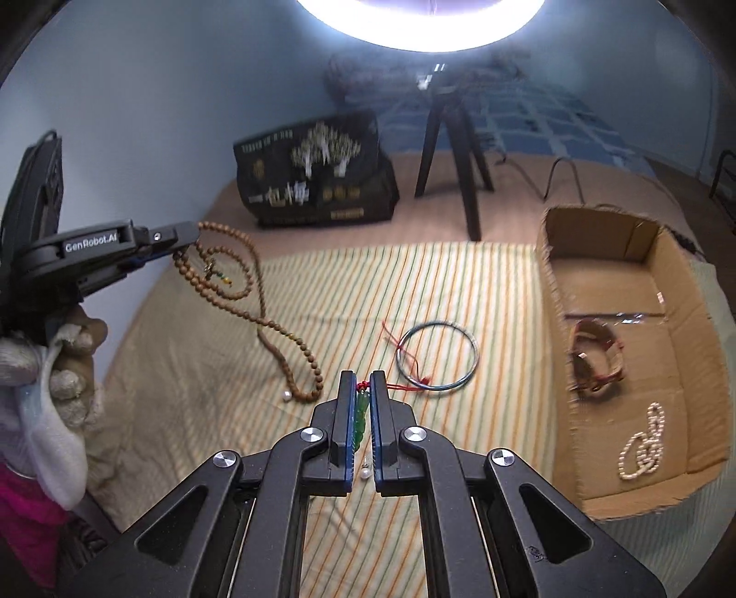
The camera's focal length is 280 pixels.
[request] Please report the distance between the lens and the spot at (x=149, y=150). No need to be exact.
[reply] 0.38 m
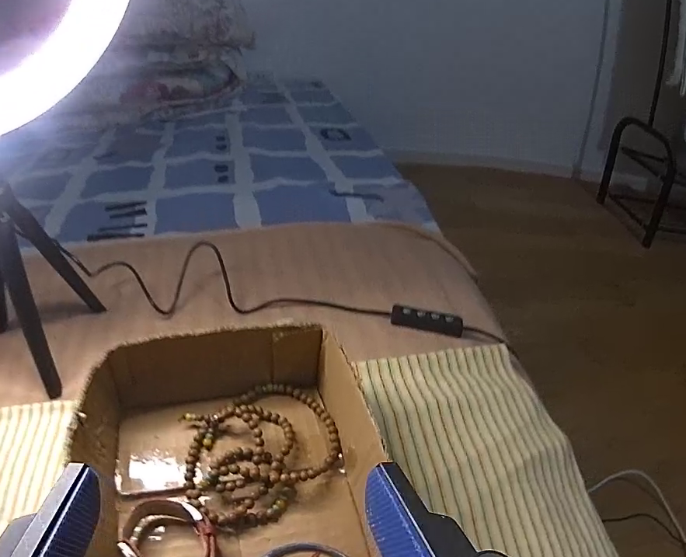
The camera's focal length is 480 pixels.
[request] Please report the distance between the lens and the spot at (x=633, y=328). No need to be exact.
[reply] 1.04 m
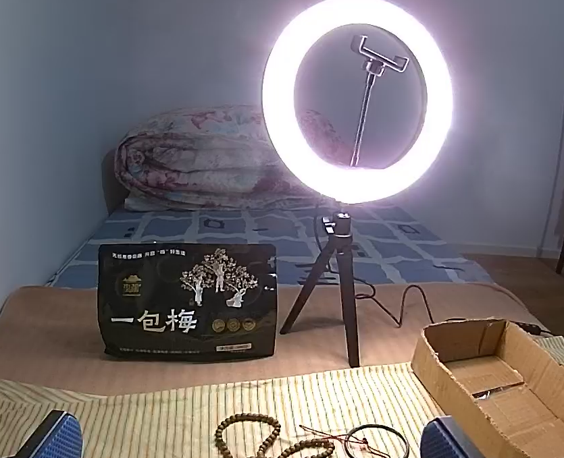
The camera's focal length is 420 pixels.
[request] Please report the distance between the lens and the spot at (x=167, y=44). No need to be exact.
[reply] 1.50 m
